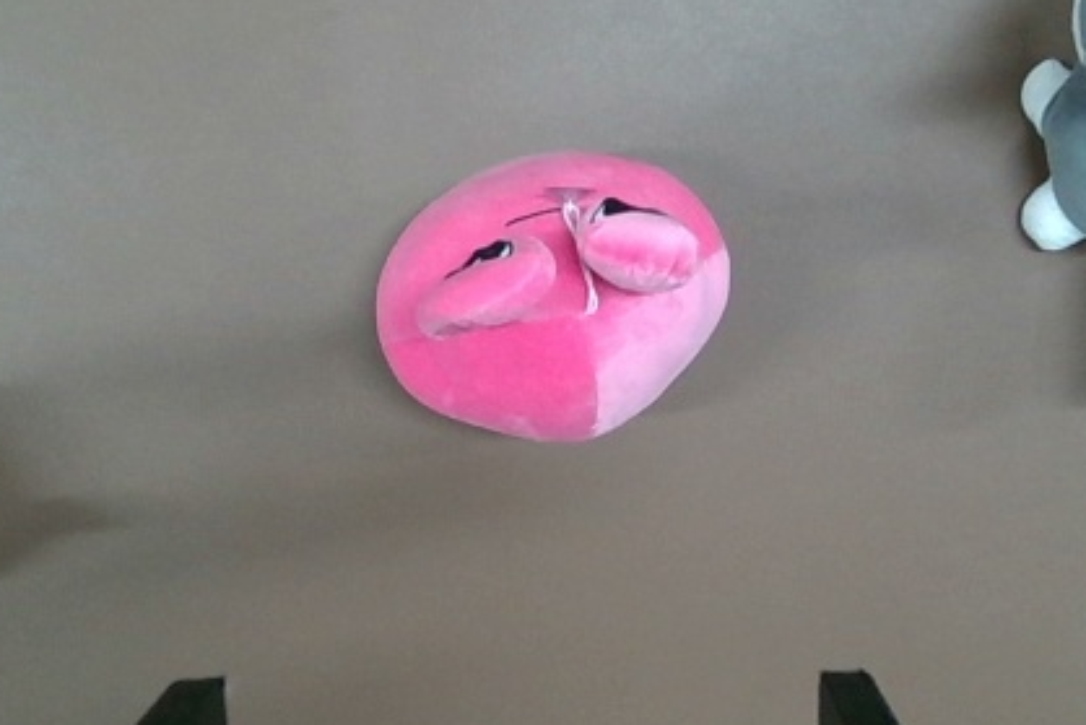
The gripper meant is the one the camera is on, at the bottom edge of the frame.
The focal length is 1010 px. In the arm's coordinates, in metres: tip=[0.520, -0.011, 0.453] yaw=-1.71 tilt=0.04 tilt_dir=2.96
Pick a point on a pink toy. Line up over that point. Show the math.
Pink toy: pixel (546, 297)
Where the gripper would land: (562, 350)
Error right in the picture ≈ -0.006 m
Error up in the picture ≈ 0.026 m
Picture right, in the arm's axes = (cos(yaw), sin(yaw)) = (cos(-1.71), sin(-1.71)) = (-0.139, -0.990)
Picture up, in the arm's axes = (-sin(yaw), cos(yaw)) = (0.990, -0.139)
Move = error right * picture right + error up * picture up = -0.006 * (-0.139, -0.990) + 0.026 * (0.990, -0.139) = (0.027, 0.002) m
Target = tip + move = (0.520, -0.011) + (0.027, 0.002) = (0.547, -0.009) m
Length of the move = sqrt(0.027^2 + 0.002^2) = 0.027 m
Lined up before the move (within 0.02 m)? 0.027 >= 0.02, so no
